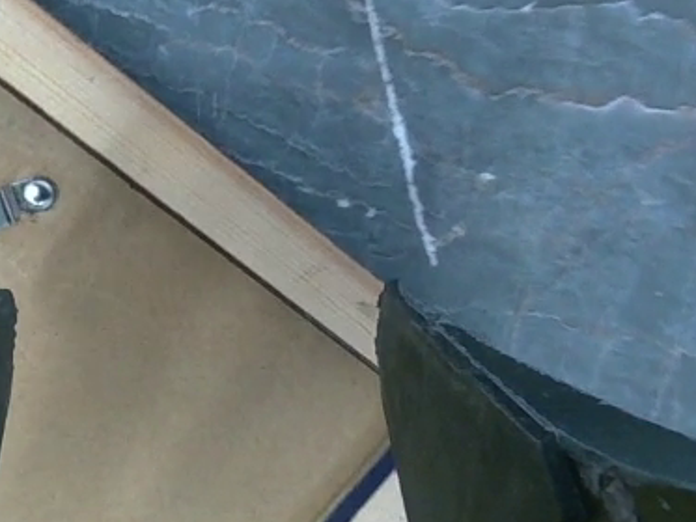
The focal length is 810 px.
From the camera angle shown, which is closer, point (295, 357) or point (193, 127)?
point (193, 127)

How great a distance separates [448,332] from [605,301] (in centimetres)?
10.8

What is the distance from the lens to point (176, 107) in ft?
0.555

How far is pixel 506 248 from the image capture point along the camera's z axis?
204 millimetres

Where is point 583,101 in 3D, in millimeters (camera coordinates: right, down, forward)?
(54, -38, 200)

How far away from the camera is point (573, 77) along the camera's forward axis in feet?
0.648

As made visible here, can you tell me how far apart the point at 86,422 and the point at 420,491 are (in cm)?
9.1

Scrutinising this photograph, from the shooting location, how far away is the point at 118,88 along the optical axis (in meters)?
0.152

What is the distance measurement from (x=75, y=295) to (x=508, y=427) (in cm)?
11.3

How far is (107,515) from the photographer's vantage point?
19.0cm

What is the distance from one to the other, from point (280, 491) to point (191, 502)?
2.2 centimetres

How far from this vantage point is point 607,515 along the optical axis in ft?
0.231

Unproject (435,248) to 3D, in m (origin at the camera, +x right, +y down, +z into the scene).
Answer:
(0.020, -0.003, 0.198)

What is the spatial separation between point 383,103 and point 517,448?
111 mm

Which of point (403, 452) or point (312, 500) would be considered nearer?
point (403, 452)

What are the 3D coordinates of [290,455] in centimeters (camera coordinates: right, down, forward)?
(-1.5, 4.8, 20.1)

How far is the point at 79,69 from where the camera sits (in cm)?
14.8

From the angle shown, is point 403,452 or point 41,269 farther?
point 41,269

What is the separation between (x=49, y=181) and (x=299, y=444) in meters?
0.088

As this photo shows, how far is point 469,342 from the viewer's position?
0.391ft

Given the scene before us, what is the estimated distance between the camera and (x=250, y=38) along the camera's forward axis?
0.558ft

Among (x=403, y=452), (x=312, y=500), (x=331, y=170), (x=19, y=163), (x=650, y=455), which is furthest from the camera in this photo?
(x=312, y=500)

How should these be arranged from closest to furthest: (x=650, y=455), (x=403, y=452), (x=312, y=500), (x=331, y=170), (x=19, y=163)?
(x=650, y=455) < (x=403, y=452) < (x=19, y=163) < (x=331, y=170) < (x=312, y=500)
